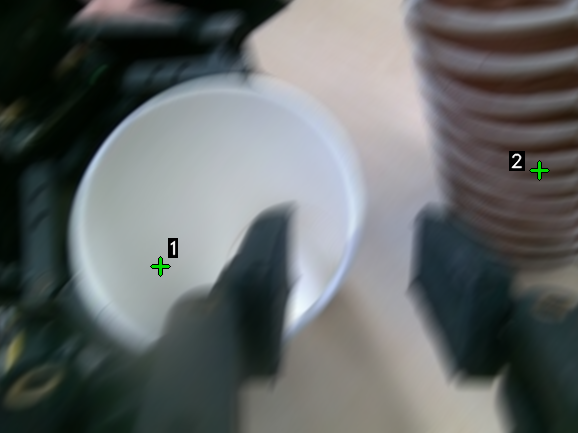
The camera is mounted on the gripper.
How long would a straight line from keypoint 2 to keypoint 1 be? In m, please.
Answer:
0.143 m
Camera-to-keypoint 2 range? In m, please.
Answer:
0.138 m
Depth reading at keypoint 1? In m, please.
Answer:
0.143 m
